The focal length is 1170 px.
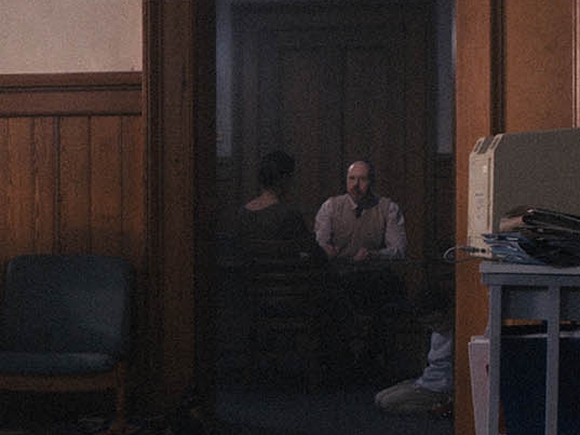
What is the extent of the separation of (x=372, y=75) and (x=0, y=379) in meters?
4.37

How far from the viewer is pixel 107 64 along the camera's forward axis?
4451 millimetres

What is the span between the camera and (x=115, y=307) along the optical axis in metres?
4.16

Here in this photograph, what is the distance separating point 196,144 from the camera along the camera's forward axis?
14.4 feet

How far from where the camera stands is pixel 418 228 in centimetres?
753

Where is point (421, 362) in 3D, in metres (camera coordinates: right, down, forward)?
(0.73, 0.81, 6.56)

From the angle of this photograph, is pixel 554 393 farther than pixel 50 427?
No

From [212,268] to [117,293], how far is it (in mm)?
563

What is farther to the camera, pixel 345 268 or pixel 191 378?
pixel 345 268

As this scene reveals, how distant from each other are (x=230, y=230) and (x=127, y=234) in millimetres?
3244

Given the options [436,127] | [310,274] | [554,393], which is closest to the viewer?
[554,393]

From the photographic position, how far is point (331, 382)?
19.6ft

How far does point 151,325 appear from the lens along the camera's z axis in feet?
14.4

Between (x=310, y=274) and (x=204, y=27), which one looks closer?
(x=204, y=27)

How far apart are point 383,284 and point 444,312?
77 centimetres

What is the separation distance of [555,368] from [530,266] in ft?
0.72

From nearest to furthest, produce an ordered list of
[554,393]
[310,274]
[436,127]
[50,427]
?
[554,393], [50,427], [310,274], [436,127]

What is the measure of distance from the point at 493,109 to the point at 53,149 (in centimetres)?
166

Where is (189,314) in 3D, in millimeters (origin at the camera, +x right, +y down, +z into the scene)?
(-377, 365, 4382)

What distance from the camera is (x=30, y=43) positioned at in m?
4.49

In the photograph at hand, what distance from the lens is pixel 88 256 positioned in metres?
4.26

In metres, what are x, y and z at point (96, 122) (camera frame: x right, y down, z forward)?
(-0.74, -0.36, 4.45)

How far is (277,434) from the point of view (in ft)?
14.7
